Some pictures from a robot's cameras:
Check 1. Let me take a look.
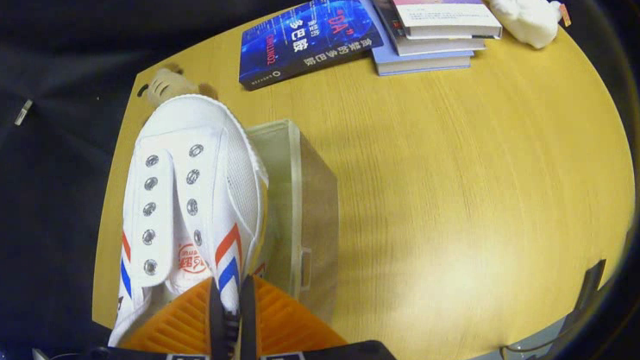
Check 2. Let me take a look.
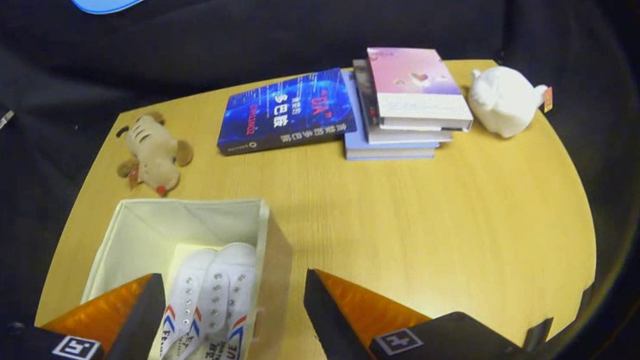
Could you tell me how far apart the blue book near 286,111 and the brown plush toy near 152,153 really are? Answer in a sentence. The blue book near 286,111 and the brown plush toy near 152,153 sit about 295 millimetres from each other.
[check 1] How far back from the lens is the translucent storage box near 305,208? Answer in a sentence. The estimated depth of the translucent storage box near 305,208 from the camera is 225 millimetres.
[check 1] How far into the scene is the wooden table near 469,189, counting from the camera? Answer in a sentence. The camera is separated from the wooden table near 469,189 by 342 millimetres.
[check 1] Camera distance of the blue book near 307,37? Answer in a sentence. From the lens, the blue book near 307,37 is about 444 millimetres away.
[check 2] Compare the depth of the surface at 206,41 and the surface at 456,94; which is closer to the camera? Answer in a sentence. Between the surface at 456,94 and the surface at 206,41, the nearer to the camera turns out to be the surface at 456,94.
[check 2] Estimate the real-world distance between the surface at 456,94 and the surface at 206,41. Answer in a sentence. The estimated distance from the surface at 206,41 to the surface at 456,94 is 630 millimetres.
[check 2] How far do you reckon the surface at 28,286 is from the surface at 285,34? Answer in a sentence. The distance from the surface at 28,286 to the surface at 285,34 is 1287 millimetres.
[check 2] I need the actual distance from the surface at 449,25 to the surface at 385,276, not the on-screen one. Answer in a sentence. From the surface at 449,25 to the surface at 385,276 it is 804 millimetres.
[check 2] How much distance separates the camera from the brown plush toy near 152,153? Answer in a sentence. The brown plush toy near 152,153 has a depth from the camera of 505 millimetres.
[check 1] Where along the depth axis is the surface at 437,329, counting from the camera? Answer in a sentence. The z-distance from the camera to the surface at 437,329 is 286 millimetres.
